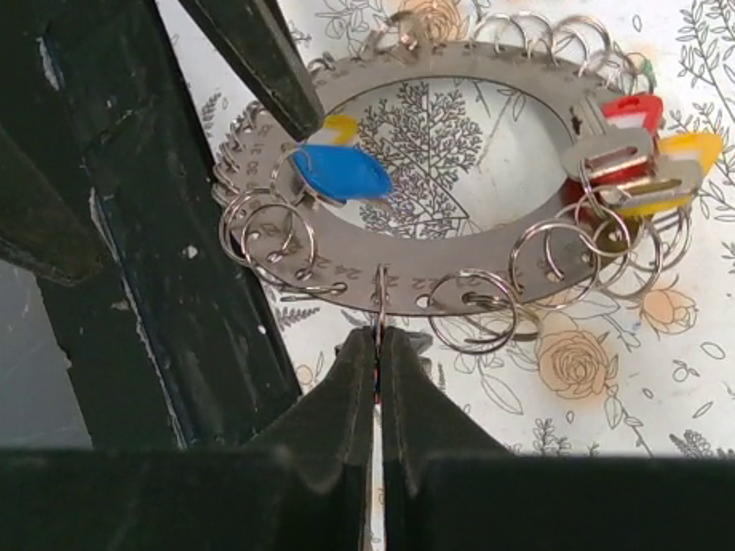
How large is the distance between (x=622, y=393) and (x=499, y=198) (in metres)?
0.087

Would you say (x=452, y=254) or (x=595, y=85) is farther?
(x=595, y=85)

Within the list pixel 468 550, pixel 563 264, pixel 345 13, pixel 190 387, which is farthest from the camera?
pixel 190 387

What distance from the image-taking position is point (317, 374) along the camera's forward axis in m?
0.277

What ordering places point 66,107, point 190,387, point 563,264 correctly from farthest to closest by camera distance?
point 66,107 > point 190,387 > point 563,264

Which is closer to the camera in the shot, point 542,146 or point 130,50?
point 542,146

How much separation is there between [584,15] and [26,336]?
0.316 m

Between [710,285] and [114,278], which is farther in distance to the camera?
[114,278]

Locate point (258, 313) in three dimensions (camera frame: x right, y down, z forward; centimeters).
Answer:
(-5.0, 1.7, 29.1)

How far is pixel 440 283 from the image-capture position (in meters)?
0.155

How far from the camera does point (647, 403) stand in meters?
0.229

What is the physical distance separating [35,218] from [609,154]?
0.138 metres

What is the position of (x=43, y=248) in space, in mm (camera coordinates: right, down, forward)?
(-59, -5, 115)

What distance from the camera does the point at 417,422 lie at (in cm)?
8.8

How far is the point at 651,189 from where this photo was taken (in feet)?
0.509

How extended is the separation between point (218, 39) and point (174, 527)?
0.267 feet

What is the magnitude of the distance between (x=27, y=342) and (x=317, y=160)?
235 mm

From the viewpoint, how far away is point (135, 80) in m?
0.310

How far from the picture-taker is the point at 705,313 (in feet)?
0.723

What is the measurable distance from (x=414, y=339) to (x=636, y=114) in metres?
0.122

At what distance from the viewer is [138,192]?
1.021 ft

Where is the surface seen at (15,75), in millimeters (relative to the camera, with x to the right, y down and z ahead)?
(-189, -107, 337)

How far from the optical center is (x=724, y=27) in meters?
0.214
